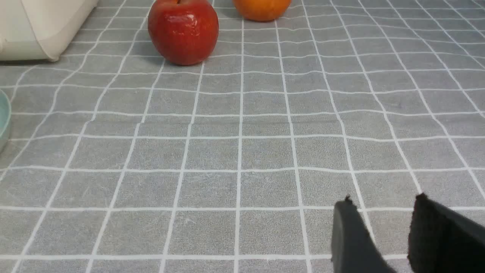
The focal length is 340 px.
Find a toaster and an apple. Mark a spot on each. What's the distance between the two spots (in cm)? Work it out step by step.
Toaster: at (41, 26), depth ≈ 39.3 cm
Apple: at (183, 30), depth ≈ 38.4 cm
Difference across the image ≈ 16.3 cm
Depth difference = 39.3 - 38.4 = 0.9 cm
Distance = √(difference across the image² + depth difference²) = √(16.3² + 0.9²) = 16.3 cm
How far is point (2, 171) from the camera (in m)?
0.302
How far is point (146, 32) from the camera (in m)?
0.505
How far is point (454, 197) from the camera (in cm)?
27.8
